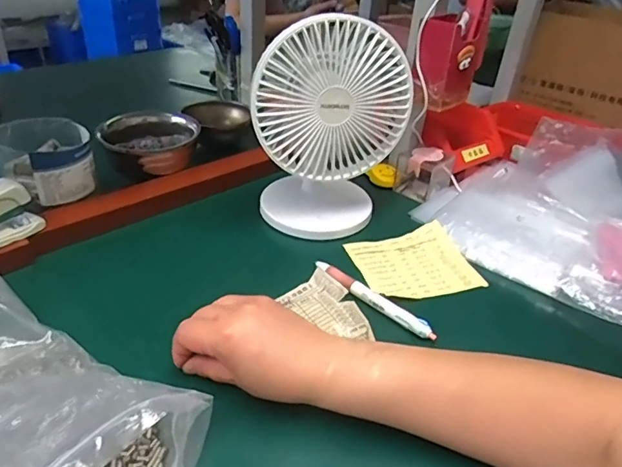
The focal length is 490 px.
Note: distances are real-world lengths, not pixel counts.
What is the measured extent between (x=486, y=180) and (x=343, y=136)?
23.6cm

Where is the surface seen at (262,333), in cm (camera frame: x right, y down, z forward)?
(-3.4, 7.0, 34.4)

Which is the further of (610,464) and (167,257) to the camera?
(167,257)

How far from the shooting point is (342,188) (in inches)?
24.82

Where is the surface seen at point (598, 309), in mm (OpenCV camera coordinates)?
(278, 73, 474)

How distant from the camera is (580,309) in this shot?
0.481 metres

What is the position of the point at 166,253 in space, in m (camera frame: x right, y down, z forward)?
(-0.175, 0.024, 0.592)

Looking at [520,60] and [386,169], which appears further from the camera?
[520,60]

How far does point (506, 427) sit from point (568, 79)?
3.067 feet

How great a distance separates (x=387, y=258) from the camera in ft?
1.771

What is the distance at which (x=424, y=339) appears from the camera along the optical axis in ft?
1.443

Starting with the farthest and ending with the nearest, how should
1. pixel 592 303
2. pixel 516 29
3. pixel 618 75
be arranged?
pixel 618 75
pixel 516 29
pixel 592 303

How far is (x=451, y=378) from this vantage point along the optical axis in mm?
337

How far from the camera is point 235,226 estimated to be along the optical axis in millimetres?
583

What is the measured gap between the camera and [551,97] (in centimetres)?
89.5

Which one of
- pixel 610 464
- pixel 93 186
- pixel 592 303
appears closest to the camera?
pixel 610 464

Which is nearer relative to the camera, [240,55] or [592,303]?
[592,303]

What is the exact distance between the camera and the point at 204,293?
598 millimetres

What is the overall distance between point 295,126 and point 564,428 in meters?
0.354

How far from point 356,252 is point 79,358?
29.2 cm

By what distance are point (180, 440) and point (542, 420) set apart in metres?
0.236

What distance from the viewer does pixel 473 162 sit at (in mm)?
694

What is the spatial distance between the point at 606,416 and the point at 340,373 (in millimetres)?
170
